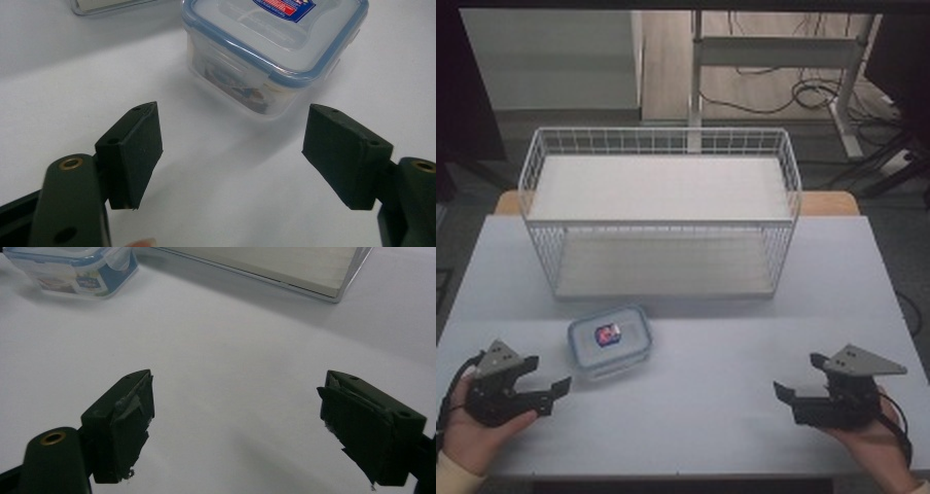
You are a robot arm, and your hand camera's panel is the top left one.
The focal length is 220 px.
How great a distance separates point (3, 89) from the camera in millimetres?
138

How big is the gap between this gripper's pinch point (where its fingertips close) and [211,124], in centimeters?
4.2

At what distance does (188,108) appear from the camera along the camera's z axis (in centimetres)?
15.3

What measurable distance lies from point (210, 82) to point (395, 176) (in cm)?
12.4

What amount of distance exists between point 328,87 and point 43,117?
0.665 feet

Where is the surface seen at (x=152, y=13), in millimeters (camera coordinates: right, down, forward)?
(-58, -97, 197)

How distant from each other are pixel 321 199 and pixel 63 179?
13.0 cm

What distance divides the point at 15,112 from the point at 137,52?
0.279ft

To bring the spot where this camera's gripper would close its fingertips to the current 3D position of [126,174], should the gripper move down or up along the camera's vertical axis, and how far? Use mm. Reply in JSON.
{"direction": "down", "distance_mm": 21}

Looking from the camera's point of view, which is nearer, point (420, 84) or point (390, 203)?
point (390, 203)

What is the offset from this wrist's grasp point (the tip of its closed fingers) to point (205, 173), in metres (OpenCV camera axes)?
(-0.012, 0.034, 0.023)

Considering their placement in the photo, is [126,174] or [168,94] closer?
[126,174]

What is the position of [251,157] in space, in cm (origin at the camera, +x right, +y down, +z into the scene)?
(2.1, 2.1, 14.0)

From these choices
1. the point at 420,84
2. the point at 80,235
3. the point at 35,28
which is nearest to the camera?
the point at 80,235

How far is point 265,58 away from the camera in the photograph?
4.62 inches

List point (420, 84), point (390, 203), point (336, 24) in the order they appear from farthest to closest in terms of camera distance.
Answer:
point (420, 84) → point (336, 24) → point (390, 203)

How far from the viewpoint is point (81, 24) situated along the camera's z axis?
17.8 centimetres

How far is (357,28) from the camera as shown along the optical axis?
0.148 meters

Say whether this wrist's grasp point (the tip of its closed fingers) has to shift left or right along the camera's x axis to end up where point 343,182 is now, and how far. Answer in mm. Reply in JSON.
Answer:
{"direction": "right", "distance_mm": 41}

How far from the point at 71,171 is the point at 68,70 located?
11.6cm

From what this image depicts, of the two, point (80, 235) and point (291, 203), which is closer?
point (80, 235)

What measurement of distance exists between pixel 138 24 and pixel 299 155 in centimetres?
16.5

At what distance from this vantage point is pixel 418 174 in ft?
0.210

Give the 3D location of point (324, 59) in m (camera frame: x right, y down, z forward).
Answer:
(0.059, -0.036, 0.123)

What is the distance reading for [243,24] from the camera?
0.419 ft

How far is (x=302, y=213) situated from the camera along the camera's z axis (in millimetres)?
128

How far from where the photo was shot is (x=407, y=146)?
16.3 cm
